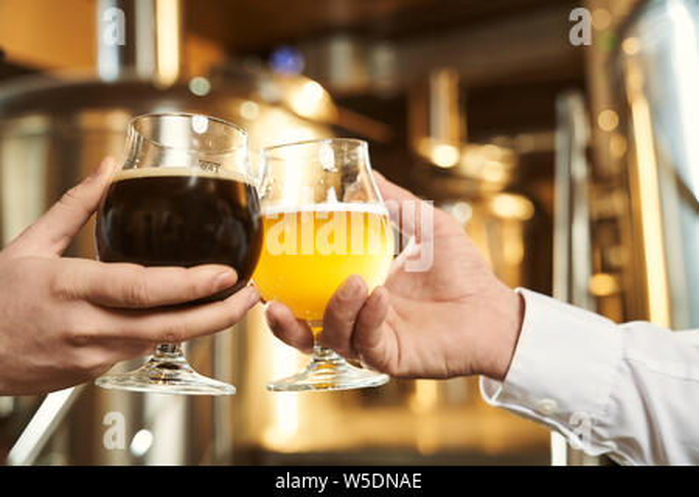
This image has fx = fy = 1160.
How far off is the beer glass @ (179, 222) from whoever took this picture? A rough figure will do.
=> 624 millimeters.
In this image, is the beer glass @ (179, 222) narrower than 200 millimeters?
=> Yes.
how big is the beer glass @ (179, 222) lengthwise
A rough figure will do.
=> 153 millimeters.
